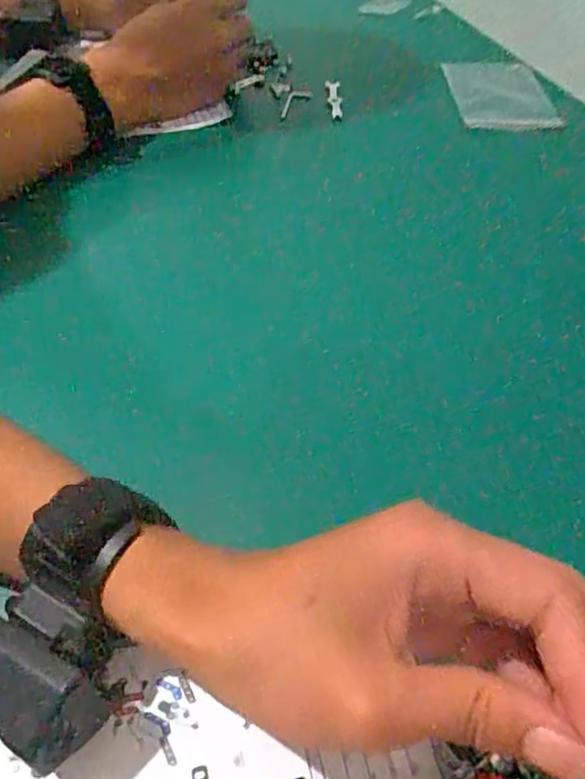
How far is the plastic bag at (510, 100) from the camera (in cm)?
59.0
